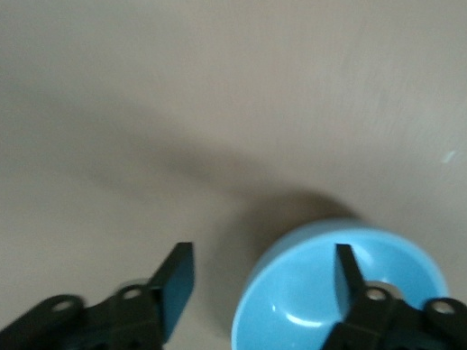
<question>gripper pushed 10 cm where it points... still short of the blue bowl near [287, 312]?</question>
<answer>no</answer>
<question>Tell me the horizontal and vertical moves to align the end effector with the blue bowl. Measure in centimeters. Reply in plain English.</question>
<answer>To point right at the blue bowl, I need to shift 1.2 cm right and 6.4 cm down.</answer>
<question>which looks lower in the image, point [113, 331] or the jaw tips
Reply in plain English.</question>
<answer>In the image, point [113, 331] appears lower than the jaw tips.</answer>
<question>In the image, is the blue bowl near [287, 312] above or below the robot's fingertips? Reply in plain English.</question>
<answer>In the image, the blue bowl near [287, 312] is below the robot's fingertips.</answer>
